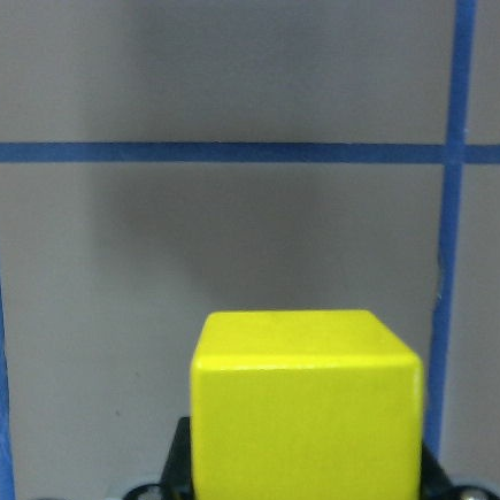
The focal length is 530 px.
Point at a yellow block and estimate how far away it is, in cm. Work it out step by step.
Position in the image: (306, 422)
Edge pixels: (192, 431), (421, 431)
Size in the image = 421 - 192 = 229 px
Physical size ~ 4.8 cm
Distance = focal length * physical size / size in the image = 530 * 4.8 / 229 = 11.1 cm
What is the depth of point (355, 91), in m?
0.281
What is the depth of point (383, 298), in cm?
29.7
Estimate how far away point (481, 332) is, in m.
0.303
